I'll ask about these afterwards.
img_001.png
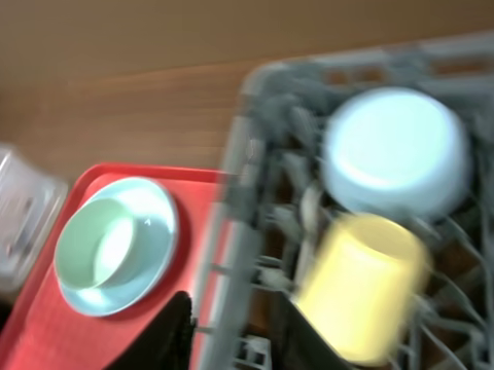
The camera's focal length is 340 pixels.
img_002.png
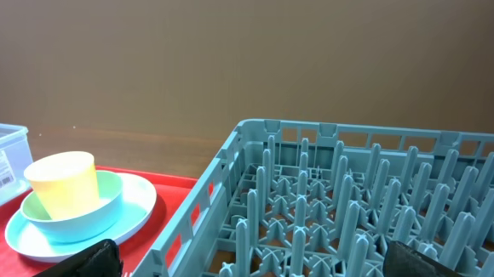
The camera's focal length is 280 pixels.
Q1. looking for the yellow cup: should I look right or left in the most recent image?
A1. Left

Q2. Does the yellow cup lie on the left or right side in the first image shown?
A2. Right

